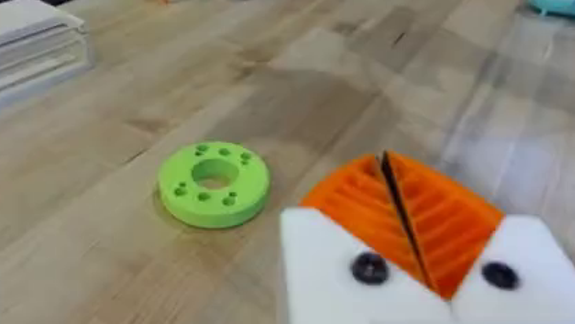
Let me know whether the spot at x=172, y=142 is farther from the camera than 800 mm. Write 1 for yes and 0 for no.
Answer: 0
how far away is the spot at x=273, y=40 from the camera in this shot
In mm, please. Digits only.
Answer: 636
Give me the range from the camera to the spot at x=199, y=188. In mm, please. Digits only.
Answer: 383
